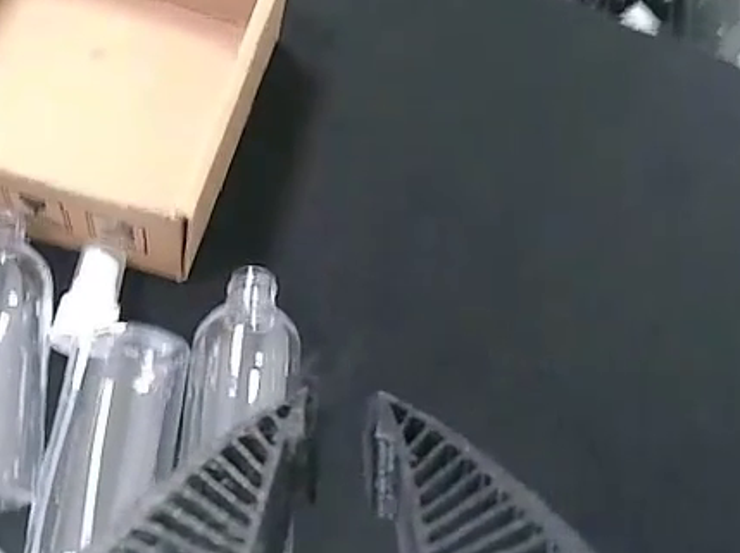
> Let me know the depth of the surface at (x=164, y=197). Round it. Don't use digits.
Fourteen inches.
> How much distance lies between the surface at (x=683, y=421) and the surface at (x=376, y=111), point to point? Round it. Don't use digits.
Eight inches.
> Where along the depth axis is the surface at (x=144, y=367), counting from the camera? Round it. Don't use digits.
Twelve inches.
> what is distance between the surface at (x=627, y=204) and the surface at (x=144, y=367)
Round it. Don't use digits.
Ten inches.
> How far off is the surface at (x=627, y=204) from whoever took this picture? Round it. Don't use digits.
Fifteen inches.
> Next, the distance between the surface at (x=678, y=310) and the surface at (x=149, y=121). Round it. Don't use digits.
Ten inches.
